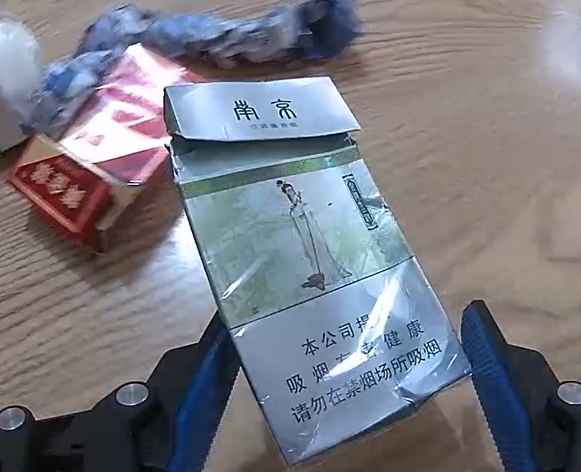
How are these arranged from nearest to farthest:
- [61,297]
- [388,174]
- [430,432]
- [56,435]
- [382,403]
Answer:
1. [56,435]
2. [382,403]
3. [430,432]
4. [61,297]
5. [388,174]

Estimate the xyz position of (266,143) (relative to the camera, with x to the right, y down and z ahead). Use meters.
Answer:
(-0.007, -0.026, 0.121)

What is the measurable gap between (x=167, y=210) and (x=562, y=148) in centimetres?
21.3

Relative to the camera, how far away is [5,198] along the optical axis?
0.189 m

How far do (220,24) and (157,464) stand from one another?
21.5 cm

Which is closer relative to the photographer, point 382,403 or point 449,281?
point 382,403

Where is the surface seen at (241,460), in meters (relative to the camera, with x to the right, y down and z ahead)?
(-0.019, 0.078, 0.139)

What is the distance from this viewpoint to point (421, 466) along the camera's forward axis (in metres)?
0.137

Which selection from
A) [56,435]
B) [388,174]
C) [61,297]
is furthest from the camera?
[388,174]

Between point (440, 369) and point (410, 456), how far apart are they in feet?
0.182

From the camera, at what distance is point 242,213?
11.3cm

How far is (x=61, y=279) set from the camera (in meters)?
0.170

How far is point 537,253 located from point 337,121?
11.9 cm

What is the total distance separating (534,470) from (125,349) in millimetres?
143

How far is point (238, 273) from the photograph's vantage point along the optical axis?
0.108 metres

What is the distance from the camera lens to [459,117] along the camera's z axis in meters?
0.220

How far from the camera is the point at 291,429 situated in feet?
0.317

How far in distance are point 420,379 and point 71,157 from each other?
155mm

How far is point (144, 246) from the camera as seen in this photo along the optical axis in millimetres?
180

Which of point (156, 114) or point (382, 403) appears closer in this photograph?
point (382, 403)

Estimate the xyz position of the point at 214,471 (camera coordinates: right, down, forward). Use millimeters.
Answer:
(-28, 82, 136)

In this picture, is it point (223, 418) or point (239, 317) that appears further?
point (223, 418)

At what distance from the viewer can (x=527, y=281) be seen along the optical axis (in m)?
0.172
